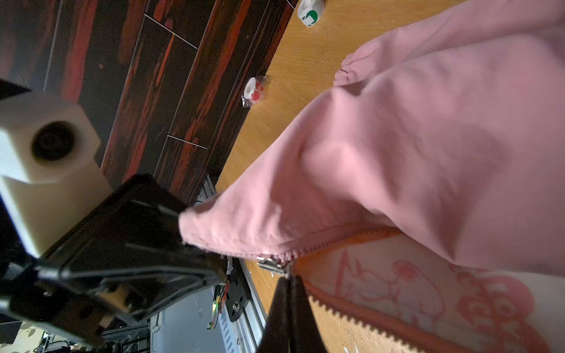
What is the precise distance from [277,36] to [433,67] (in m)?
0.576

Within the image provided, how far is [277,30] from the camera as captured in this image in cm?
56.9

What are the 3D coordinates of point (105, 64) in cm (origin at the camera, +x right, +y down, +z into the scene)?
(-39.3, -22.3, 42.6)

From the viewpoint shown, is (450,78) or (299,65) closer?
(450,78)

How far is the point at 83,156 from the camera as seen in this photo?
109mm

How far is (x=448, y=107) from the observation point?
4.24 inches

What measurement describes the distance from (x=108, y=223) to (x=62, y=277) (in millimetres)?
34

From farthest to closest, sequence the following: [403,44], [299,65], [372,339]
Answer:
[299,65]
[403,44]
[372,339]

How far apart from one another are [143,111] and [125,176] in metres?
0.179

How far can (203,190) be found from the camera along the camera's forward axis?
0.660 metres

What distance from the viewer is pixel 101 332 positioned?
0.429 feet

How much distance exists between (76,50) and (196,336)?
0.636 metres

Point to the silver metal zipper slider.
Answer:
(271, 264)

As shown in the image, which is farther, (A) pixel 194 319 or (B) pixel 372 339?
(A) pixel 194 319

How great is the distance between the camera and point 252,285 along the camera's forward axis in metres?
0.372

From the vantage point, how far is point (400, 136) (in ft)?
0.364

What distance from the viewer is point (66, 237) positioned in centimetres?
12.6

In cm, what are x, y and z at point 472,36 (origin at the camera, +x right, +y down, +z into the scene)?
(17.8, -12.6, 19.2)

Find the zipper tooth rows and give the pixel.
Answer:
[352, 319]
